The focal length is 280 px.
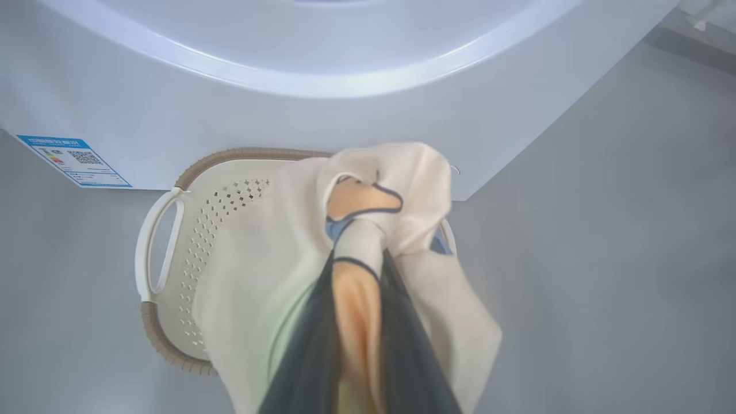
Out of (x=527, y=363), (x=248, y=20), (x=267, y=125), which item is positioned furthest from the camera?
(x=527, y=363)

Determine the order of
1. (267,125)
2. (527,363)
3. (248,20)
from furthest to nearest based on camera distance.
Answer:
1. (527,363)
2. (267,125)
3. (248,20)

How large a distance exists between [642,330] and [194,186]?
2.304 feet

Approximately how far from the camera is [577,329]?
43.1 centimetres

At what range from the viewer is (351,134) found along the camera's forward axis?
0.314 meters

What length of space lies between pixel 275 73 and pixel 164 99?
103 millimetres

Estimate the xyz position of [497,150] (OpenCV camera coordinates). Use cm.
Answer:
(16.8, -6.6, 36.5)

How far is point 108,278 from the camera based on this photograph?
0.361 m

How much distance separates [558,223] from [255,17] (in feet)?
1.836

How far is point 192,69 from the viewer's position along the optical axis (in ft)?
0.746

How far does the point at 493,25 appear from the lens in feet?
0.729

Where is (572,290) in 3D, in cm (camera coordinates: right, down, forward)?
(34.0, 14.7, 45.9)

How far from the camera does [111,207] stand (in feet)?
1.293

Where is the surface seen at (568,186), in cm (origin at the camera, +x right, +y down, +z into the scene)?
(40.3, -3.0, 55.9)

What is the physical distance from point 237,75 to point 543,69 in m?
0.272

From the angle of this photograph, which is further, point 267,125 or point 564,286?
point 564,286

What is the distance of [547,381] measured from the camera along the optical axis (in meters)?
0.391

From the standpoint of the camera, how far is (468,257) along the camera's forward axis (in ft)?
1.502

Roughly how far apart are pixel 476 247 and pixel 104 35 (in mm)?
501

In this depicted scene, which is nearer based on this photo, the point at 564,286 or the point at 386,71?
the point at 386,71

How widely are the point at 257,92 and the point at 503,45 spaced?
21.3cm

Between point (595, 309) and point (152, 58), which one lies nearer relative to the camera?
point (152, 58)

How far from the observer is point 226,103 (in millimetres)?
261
